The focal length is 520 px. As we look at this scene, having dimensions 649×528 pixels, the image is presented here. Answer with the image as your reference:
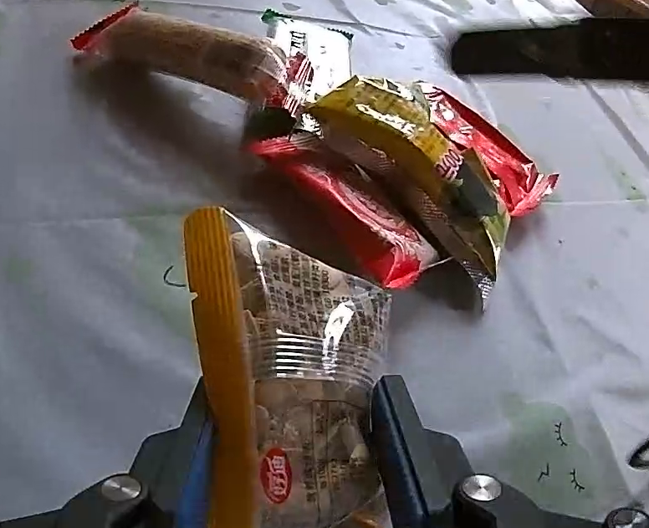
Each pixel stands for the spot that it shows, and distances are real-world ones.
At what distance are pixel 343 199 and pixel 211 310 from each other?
0.12 metres

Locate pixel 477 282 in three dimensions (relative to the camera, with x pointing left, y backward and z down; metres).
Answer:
(-0.068, -0.221, 0.008)

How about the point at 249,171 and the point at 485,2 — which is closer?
the point at 249,171

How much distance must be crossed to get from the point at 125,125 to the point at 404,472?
0.19 meters

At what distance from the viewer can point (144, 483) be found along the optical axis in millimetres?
74

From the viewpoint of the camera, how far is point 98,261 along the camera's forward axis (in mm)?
168

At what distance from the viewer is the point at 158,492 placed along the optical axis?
0.236 ft

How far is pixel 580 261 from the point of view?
0.28m

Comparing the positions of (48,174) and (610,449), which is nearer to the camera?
(48,174)

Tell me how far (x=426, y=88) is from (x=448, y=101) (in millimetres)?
17

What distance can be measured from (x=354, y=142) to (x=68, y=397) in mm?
153

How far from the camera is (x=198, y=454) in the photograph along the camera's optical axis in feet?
0.27

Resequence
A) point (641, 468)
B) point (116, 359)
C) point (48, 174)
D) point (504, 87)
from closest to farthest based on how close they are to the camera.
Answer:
point (116, 359), point (48, 174), point (641, 468), point (504, 87)

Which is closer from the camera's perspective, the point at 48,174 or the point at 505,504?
the point at 505,504

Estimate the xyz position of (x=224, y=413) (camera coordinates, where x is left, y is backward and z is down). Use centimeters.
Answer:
(1.9, -9.4, 2.9)

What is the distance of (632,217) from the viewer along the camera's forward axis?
0.34 metres

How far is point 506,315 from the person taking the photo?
0.745 ft

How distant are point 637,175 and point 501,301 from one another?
262 mm

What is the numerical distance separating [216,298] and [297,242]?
0.364ft

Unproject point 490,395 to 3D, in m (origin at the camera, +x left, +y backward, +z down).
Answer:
(-0.068, -0.198, 0.054)

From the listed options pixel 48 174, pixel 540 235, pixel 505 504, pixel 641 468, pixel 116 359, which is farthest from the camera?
pixel 540 235

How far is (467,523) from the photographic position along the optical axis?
0.230 ft

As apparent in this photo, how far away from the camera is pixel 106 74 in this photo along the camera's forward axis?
0.22 m
